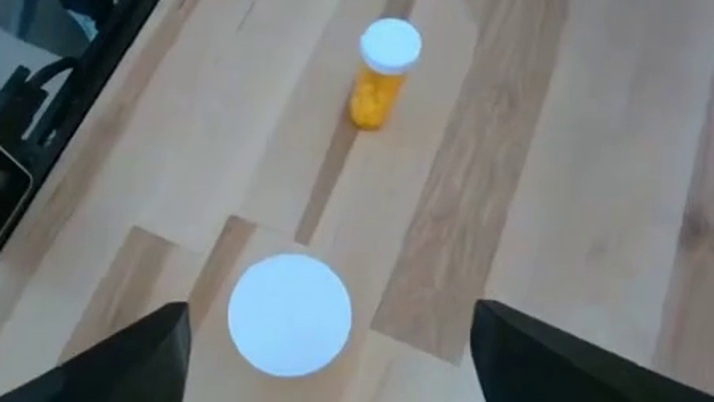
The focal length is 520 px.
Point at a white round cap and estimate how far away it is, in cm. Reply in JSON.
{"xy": [290, 313], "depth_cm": 18.9}
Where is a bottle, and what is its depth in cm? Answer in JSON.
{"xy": [391, 40], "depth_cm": 23.2}
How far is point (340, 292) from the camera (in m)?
0.192
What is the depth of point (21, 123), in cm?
25.4
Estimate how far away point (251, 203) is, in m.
0.273
